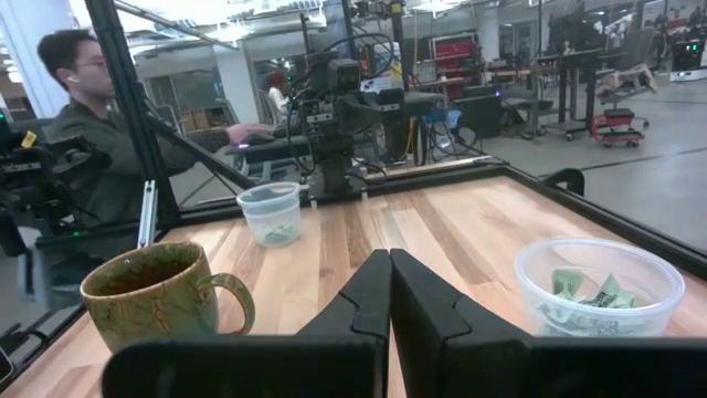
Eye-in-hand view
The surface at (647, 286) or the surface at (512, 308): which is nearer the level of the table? The surface at (512, 308)
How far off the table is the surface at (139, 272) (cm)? 9.9 centimetres
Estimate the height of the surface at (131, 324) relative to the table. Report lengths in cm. 9.0 centimetres
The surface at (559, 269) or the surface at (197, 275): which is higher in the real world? The surface at (197, 275)
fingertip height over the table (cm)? 20.2 centimetres
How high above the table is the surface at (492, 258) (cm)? 0.0 centimetres
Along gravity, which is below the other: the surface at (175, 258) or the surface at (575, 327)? The surface at (575, 327)
